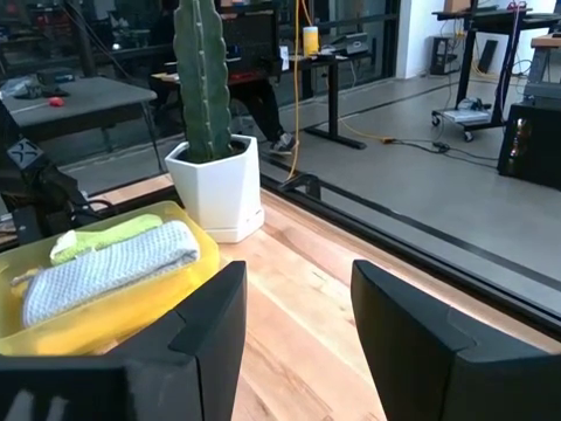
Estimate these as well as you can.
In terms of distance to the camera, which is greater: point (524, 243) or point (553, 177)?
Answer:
Point (553, 177).
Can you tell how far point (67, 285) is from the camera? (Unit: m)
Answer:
Approx. 0.42 m.
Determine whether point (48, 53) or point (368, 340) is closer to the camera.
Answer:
Point (368, 340).
